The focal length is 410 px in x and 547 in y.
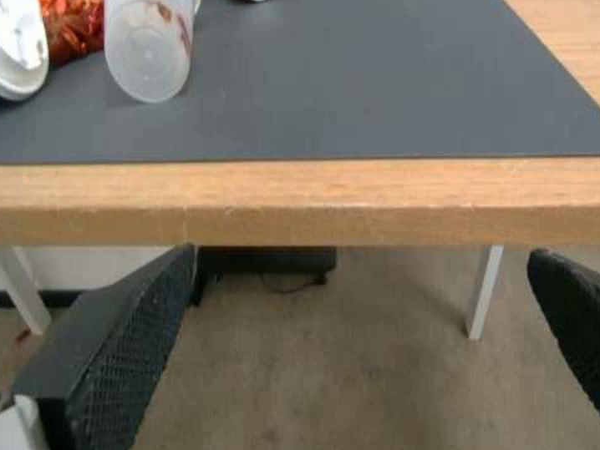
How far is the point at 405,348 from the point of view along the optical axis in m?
1.065

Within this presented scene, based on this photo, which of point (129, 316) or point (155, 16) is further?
point (155, 16)

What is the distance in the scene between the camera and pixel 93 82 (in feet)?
1.145

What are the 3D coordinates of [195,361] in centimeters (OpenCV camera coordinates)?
(-27.5, 27.3, 108.2)

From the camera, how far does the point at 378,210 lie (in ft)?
0.685

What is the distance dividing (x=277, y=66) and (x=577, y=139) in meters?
0.228

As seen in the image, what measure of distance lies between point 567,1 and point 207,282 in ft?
3.522

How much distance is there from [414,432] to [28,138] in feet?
2.859

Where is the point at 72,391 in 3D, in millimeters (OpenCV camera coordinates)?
(-37, 21, 68)

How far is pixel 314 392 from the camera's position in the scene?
99.9 centimetres

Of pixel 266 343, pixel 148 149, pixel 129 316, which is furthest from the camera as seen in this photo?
pixel 266 343

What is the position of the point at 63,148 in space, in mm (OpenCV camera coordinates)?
(-156, -38, 279)

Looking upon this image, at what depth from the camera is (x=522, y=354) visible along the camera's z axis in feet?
3.369

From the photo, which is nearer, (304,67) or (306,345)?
(304,67)

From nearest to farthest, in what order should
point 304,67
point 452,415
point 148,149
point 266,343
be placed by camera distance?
point 148,149
point 304,67
point 452,415
point 266,343

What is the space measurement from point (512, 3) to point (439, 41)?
0.425 ft

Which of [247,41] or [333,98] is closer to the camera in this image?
[333,98]

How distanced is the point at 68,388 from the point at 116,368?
1.2 centimetres

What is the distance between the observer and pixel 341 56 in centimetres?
35.5

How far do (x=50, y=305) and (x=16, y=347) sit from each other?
0.119m

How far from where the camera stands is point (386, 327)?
3.659 ft

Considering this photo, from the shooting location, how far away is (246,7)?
0.475 metres

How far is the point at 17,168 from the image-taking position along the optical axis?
268 mm
